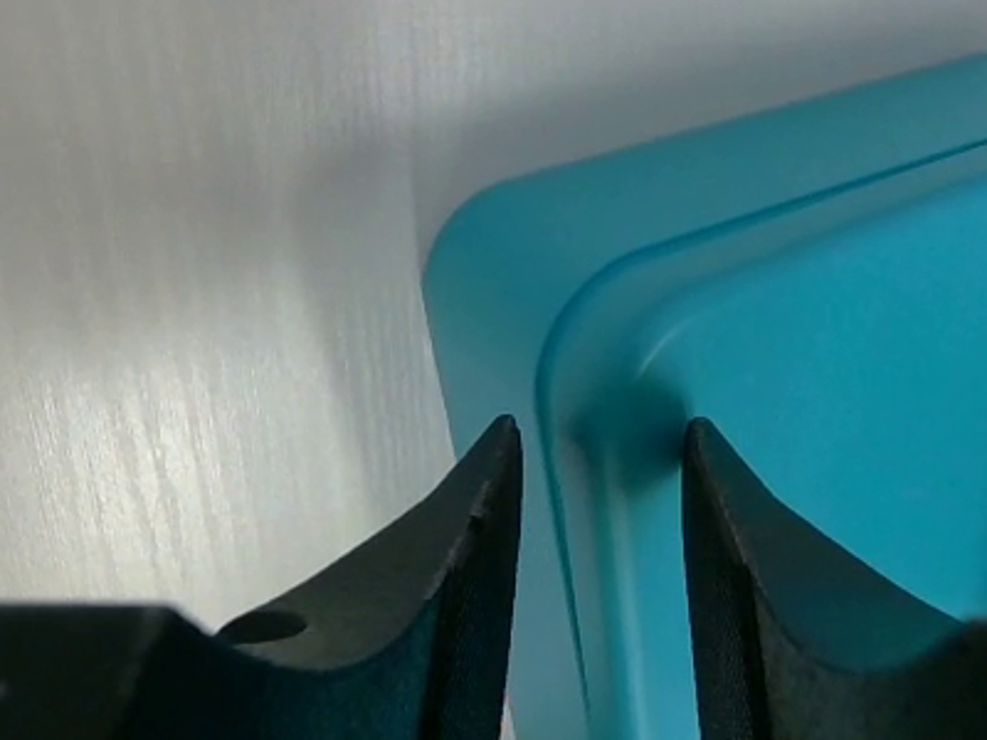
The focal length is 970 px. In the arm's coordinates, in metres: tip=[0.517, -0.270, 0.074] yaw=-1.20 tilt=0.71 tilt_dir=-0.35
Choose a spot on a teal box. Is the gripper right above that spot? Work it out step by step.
Teal box: at (941, 289)
Spot straight below the gripper: (594, 444)
Error right in the picture ~ 0.065 m
Error up in the picture ~ 0.016 m
Picture right, in the arm's axes = (cos(yaw), sin(yaw)) = (cos(-1.20), sin(-1.20)) = (0.362, -0.932)
Picture up, in the arm's axes = (-sin(yaw), cos(yaw)) = (0.932, 0.362)
Move = error right * picture right + error up * picture up = 0.065 * (0.362, -0.932) + 0.016 * (0.932, 0.362) = (0.038, -0.055) m
Target = tip + move = (0.517, -0.270) + (0.038, -0.055) = (0.555, -0.325) m
Length of the move = sqrt(0.038**2 + (-0.055)**2) = 0.067 m
Lined up (within 0.02 m)? 0.067 >= 0.02, so no
